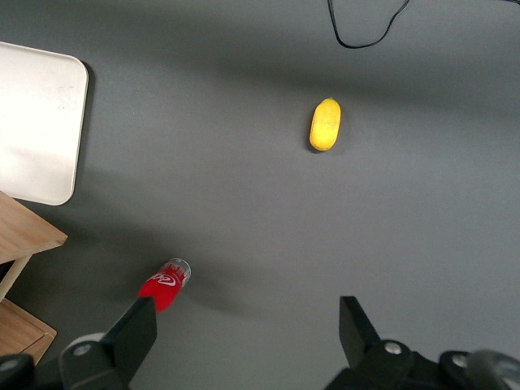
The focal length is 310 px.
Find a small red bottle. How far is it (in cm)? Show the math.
Position in the image: (162, 289)
Endpoints: (155, 273), (178, 293)
Apparent span = sqrt((178 - 155)**2 + (293 - 273)**2) = 30 px
Real span ~ 4.8 cm
Depth = focal length * real span / apparent span = 310 * 4.8 / 30 = 49.6 cm
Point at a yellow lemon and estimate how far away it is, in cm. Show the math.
Position in the image: (325, 124)
Endpoints: (320, 151), (330, 98)
Apparent span = sqrt((330 - 320)**2 + (151 - 98)**2) = 54 px
Real span ~ 9.1 cm
Depth = focal length * real span / apparent span = 310 * 9.1 / 54 = 52.2 cm
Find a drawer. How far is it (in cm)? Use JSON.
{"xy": [33, 231], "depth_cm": 40.8}
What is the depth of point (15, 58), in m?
0.553
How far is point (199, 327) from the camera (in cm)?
60.5
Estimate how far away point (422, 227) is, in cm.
58.3
